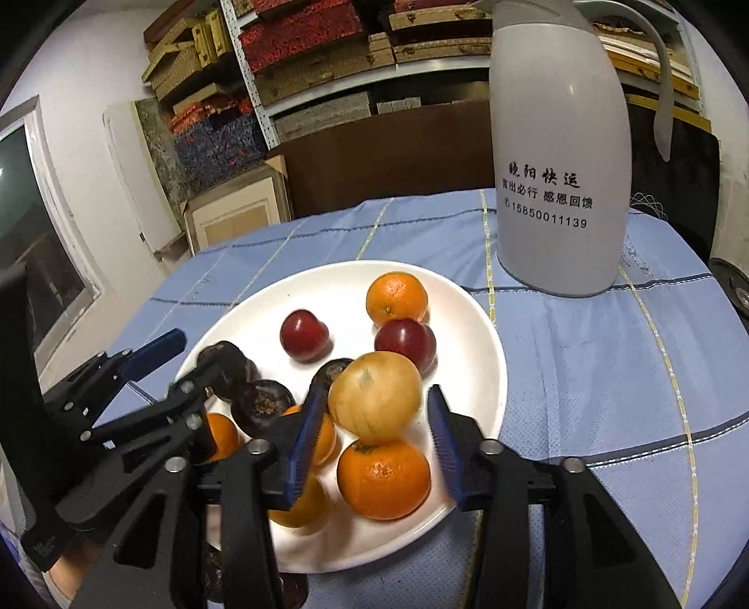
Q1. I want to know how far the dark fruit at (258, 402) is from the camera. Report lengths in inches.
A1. 6.6 inches.

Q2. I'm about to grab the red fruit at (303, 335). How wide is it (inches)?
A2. 1.5 inches.

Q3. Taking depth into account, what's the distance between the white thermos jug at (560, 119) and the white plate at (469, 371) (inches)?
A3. 7.5 inches.

